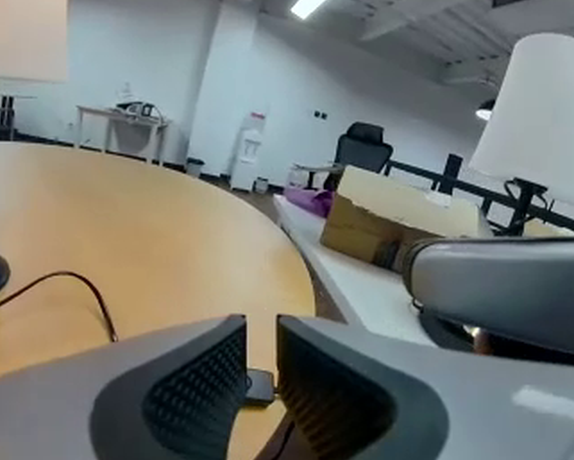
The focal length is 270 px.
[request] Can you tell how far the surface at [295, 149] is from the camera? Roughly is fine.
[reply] 14 feet
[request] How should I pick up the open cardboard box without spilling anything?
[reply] Support its base with both hands
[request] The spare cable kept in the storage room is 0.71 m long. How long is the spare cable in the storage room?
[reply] 0.71 m
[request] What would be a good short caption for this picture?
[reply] Gripper's view of a curved tabletop
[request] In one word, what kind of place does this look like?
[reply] Office
